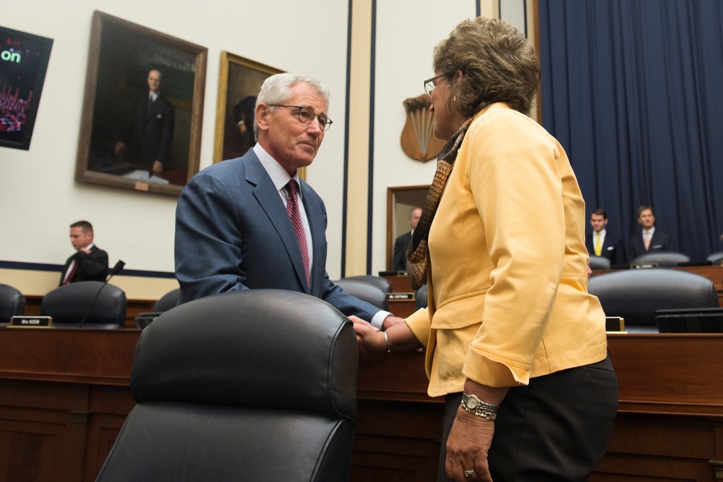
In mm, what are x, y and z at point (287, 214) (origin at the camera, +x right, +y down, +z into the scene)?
(-222, -79, 1914)

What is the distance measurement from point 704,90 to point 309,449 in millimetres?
9092

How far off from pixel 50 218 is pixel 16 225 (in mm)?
295

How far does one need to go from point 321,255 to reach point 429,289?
2.36 feet

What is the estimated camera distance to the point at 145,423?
1.15 meters

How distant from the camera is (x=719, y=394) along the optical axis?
1.37 meters

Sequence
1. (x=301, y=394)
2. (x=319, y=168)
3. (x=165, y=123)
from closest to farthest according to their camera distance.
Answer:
(x=301, y=394)
(x=165, y=123)
(x=319, y=168)

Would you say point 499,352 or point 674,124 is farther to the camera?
point 674,124

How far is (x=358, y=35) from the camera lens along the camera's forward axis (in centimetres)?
891

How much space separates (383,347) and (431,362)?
10.1 inches

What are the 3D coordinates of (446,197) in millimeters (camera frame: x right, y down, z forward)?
(165, -85, 1239)

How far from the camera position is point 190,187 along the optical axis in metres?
1.83

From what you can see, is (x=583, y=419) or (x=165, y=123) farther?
(x=165, y=123)

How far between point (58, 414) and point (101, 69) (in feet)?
16.2

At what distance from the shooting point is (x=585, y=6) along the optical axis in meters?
9.25

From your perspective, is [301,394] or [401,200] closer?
[301,394]

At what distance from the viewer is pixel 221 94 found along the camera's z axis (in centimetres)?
716

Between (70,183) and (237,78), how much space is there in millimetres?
2292

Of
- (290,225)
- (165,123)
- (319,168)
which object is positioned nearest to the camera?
(290,225)

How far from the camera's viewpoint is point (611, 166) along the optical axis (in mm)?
8836

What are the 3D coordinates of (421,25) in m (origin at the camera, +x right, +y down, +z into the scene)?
(0.81, -2.91, 8.66)

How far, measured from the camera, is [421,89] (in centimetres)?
851

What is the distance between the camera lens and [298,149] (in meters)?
2.03
